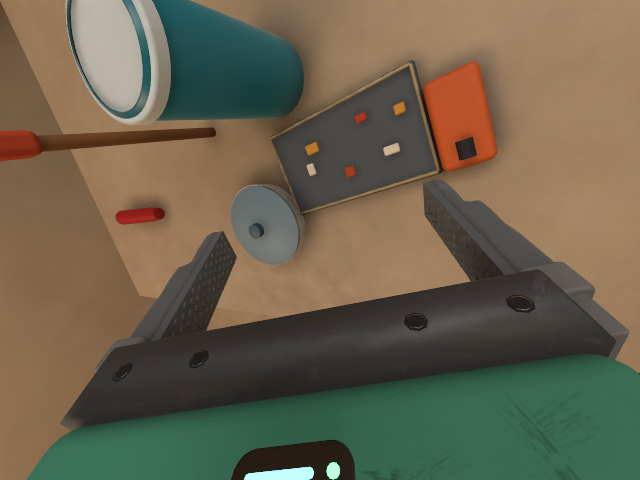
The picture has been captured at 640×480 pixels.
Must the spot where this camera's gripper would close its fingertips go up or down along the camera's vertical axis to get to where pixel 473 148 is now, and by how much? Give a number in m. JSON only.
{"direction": "up", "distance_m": 0.088}

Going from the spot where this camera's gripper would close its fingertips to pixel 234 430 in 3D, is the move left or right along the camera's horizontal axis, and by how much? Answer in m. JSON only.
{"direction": "left", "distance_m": 0.016}

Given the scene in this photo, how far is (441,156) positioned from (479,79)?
0.078m

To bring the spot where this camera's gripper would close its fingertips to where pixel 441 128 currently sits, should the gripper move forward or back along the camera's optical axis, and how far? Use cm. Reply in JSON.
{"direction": "forward", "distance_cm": 14.6}

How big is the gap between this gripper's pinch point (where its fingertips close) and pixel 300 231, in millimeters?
287

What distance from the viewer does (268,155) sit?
1.433 ft

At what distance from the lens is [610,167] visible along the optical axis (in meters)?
0.264

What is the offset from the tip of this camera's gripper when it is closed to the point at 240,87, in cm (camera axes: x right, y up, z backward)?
(-8.1, 14.3, -12.0)

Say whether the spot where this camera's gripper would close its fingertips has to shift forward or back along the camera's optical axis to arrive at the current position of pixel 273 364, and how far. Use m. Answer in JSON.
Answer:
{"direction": "back", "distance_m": 0.095}

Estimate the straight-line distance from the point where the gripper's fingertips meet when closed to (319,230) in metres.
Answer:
0.294

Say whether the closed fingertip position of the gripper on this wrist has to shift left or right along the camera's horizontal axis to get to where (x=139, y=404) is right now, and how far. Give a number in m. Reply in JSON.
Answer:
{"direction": "left", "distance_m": 0.040}

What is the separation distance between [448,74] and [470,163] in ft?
0.310

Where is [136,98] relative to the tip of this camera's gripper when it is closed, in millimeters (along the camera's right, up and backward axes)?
(-145, 102, -61)

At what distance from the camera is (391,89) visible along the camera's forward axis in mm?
316

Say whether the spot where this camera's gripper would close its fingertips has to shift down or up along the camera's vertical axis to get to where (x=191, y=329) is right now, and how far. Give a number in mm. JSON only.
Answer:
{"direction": "down", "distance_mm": 46}

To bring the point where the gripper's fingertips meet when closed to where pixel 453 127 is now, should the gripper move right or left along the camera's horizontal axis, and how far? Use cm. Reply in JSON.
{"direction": "right", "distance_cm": 14.2}

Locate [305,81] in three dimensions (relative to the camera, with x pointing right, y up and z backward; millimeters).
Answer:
(-20, 213, -366)

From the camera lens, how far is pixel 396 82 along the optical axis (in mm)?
311

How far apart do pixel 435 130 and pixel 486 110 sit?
49 millimetres

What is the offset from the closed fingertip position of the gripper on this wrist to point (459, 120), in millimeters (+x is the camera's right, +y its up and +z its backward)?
(147, 117, -135)
